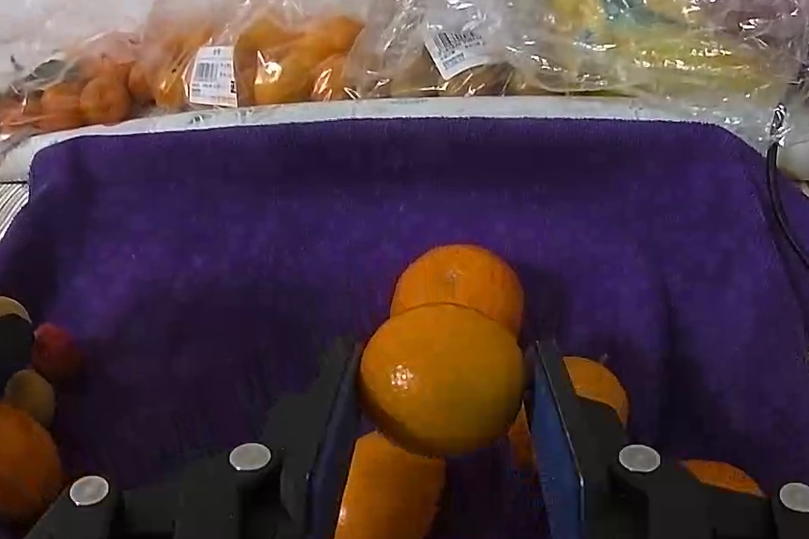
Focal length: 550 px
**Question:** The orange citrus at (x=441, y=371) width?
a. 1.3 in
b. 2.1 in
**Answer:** a

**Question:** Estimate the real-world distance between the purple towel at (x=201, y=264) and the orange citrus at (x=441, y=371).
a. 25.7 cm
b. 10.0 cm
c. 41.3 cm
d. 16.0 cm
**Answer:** d

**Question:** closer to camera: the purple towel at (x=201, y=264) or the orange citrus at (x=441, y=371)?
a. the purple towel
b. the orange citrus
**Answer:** b

